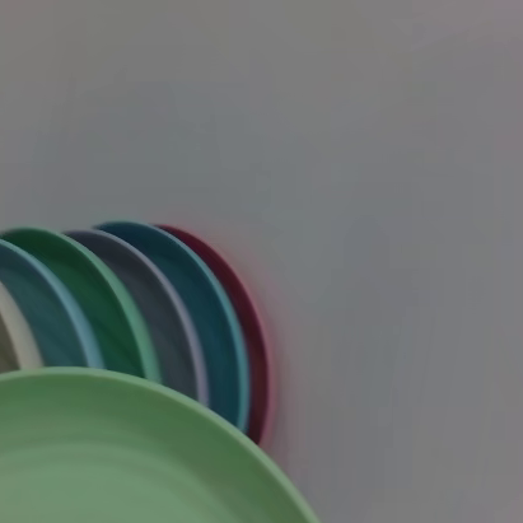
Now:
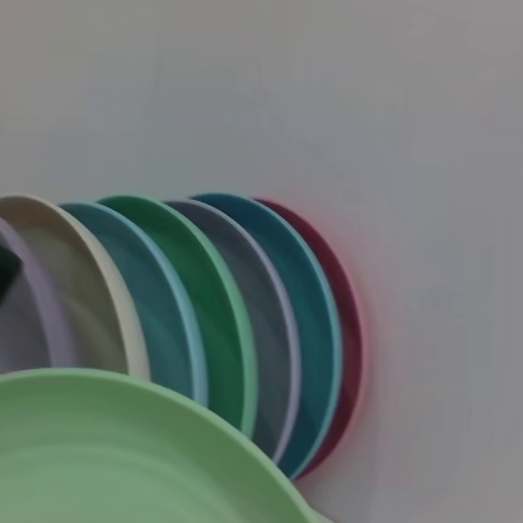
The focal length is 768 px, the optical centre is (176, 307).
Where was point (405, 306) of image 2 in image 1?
[302, 315]
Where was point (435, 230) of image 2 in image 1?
[324, 242]
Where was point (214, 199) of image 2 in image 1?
[112, 227]
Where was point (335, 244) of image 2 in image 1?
[233, 260]
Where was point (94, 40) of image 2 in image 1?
out of view
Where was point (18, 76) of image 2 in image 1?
out of view
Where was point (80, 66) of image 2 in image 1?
out of view
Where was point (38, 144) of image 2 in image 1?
out of view
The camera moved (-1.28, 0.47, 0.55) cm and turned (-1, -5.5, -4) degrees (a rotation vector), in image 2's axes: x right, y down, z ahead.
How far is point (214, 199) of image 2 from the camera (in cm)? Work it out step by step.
Match in image 1: (112, 227)
Lens distortion: small
Without the rotation = (112, 227) rotated by (1, 5.5, 4) degrees = (192, 212)
Shift in x = 192 - 214 = -22 px
Pixels from centre = 192 - 176 = 16 px
Depth = (focal length × move right - pixels from centre × move ahead) / shift = (768 × (-1.28) - 16 × 0.55) / (-22) = (-983.04 - 8.8) / (-22) = -991.84 / (-22) = 45.1 cm
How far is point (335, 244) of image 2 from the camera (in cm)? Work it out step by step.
Match in image 1: (233, 260)
Lens distortion: small
Without the rotation = (233, 260) rotated by (1, 5.5, 4) degrees = (312, 253)
Shift in x = 312 - 335 = -23 px
Pixels from centre = 312 - 176 = 136 px
Depth = (focal length × move right - pixels from centre × move ahead) / shift = (768 × (-1.28) - 136 × 0.55) / (-23) = (-983.04 - 74.8) / (-23) = -1057.84 / (-23) = 46.0 cm
